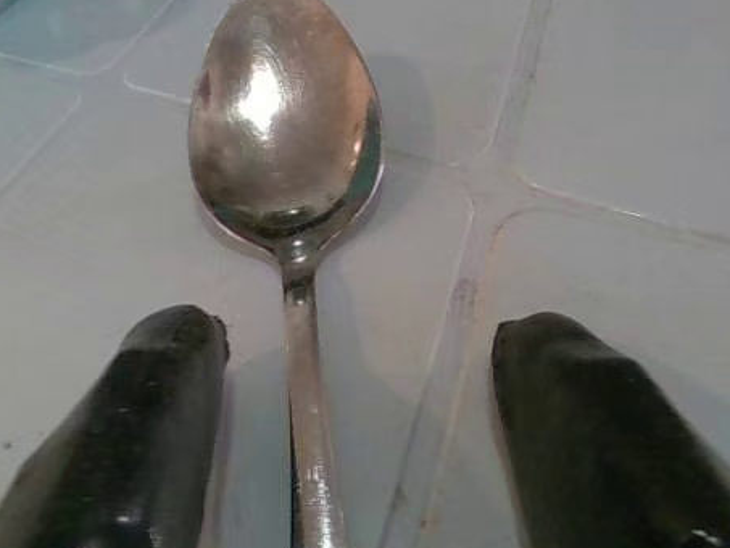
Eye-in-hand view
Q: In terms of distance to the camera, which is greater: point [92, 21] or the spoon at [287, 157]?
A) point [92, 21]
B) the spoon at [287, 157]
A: A)
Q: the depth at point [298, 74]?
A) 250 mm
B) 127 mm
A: B)
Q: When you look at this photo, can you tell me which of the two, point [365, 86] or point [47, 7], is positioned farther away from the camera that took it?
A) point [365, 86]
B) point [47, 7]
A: B)
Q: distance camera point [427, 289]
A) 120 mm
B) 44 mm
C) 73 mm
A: A)
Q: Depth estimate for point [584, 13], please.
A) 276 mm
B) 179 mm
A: B)
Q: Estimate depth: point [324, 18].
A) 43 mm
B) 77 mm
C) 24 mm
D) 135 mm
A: D)
